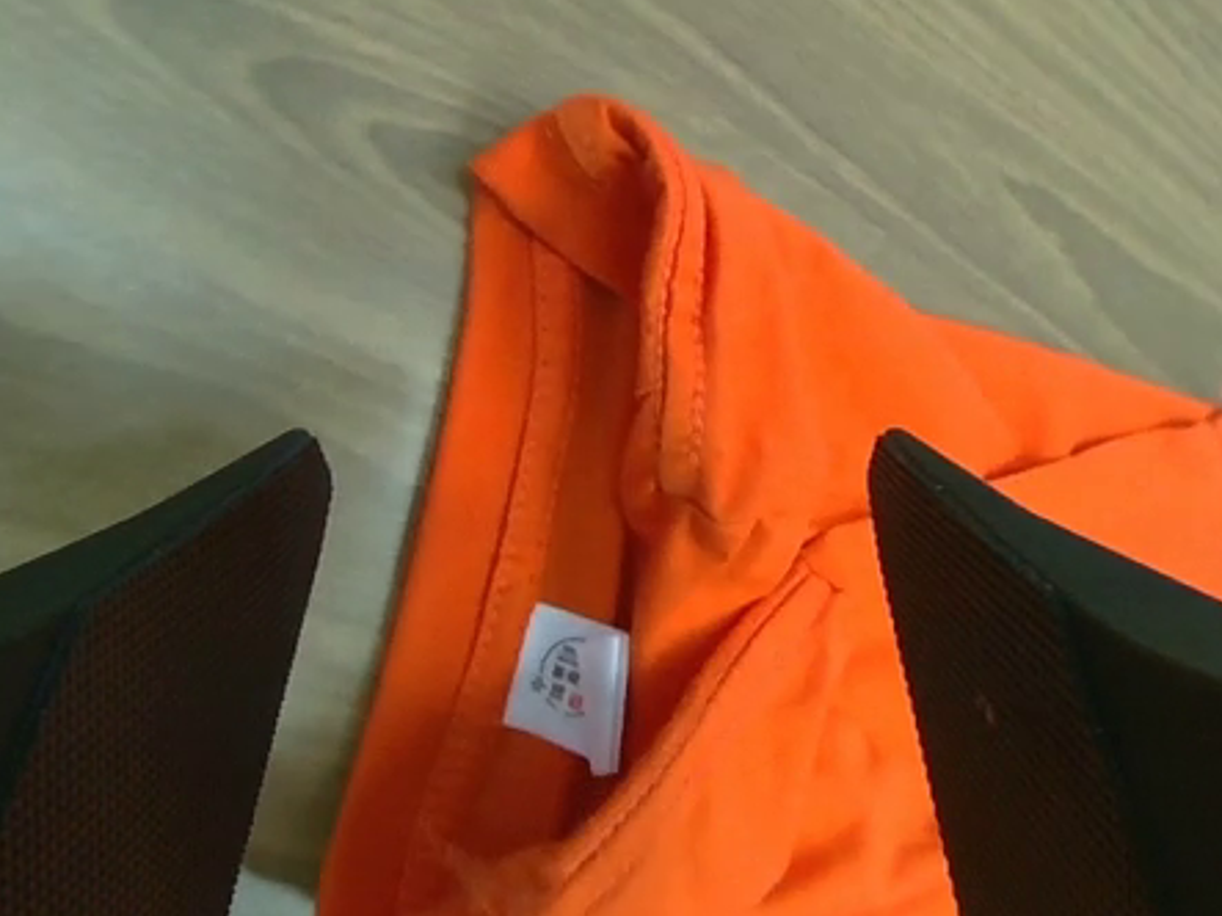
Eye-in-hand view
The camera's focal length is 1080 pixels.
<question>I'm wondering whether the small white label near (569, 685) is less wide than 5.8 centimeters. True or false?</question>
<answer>true</answer>
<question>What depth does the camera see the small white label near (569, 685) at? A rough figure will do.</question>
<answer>22 centimeters</answer>
